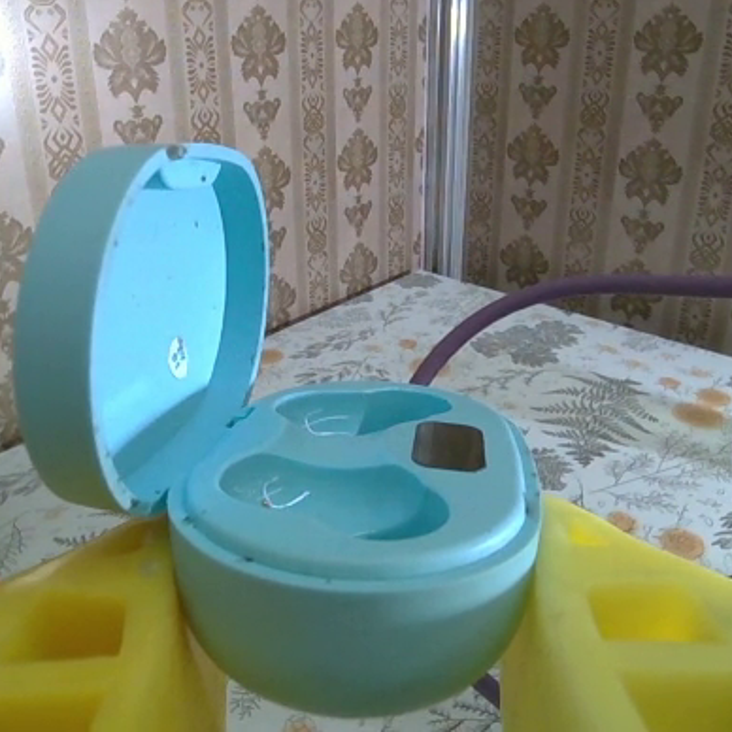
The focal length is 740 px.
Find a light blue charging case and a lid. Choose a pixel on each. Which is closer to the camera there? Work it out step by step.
Light blue charging case: pixel (314, 529), depth ≈ 6.7 cm
Lid: pixel (142, 293), depth ≈ 9.0 cm
Compare the depths: 6.7 < 9.0
Closer to the camera: light blue charging case
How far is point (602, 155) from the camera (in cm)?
82.0
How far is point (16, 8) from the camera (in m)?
0.535
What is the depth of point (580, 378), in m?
0.690
